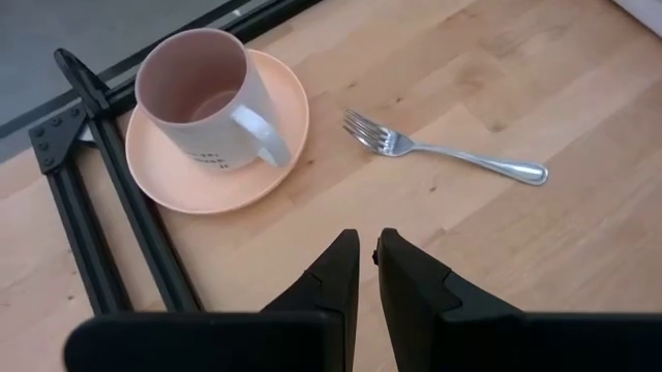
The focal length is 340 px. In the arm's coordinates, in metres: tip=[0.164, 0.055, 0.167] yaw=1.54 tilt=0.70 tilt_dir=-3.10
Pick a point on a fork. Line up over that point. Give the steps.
Fork: at (445, 153)
Where the gripper would land: (359, 286)
Error right in the picture: about 0.083 m
Error up in the picture: about 0.120 m
Picture right, in the arm's axes = (cos(yaw), sin(yaw)) = (cos(1.54), sin(1.54)) = (0.031, 1.000)
Picture up, in the arm's axes = (-sin(yaw), cos(yaw)) = (-1.000, 0.031)
Move = error right * picture right + error up * picture up = 0.083 * (0.031, 1.000) + 0.120 * (-1.000, 0.031) = (-0.117, 0.087) m
New position = tip + move = (0.164, 0.055) + (-0.117, 0.087) = (0.047, 0.142) m
Length of the move = sqrt((-0.117)^2 + 0.087^2) = 0.146 m
Lined up before the move (within 0.02 m)? 0.146 >= 0.02, so no
